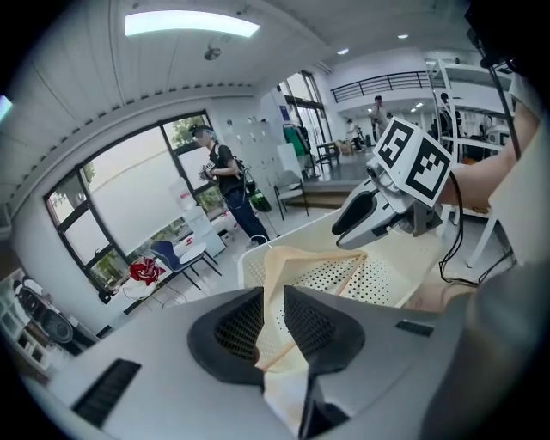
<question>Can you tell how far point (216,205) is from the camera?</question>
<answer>2.66 m</answer>
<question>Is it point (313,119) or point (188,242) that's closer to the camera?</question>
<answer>point (188,242)</answer>
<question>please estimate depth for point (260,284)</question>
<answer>0.30 m</answer>
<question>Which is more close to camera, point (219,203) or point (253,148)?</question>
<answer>point (253,148)</answer>
